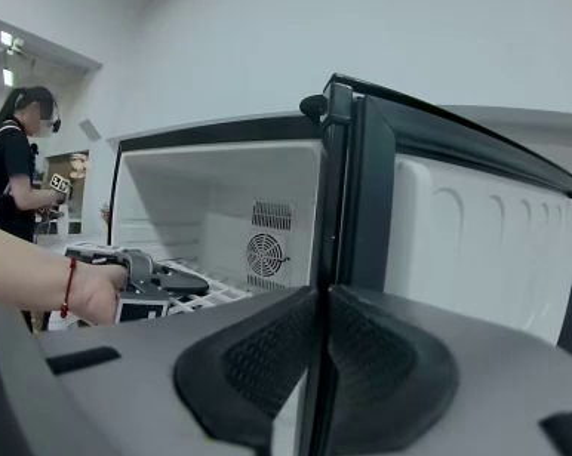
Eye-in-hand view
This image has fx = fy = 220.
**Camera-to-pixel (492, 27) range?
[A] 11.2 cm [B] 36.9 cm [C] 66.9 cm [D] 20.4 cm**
[B]

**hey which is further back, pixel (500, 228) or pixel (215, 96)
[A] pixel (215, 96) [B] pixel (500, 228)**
[A]

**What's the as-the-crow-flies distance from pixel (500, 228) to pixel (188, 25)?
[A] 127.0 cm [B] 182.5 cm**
[B]

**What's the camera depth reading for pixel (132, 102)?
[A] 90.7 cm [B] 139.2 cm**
[B]

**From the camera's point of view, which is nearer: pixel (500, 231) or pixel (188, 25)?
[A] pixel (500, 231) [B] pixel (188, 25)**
[A]

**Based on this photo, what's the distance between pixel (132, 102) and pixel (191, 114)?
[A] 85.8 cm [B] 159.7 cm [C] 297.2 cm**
[A]

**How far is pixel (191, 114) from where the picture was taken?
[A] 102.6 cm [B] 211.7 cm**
[A]

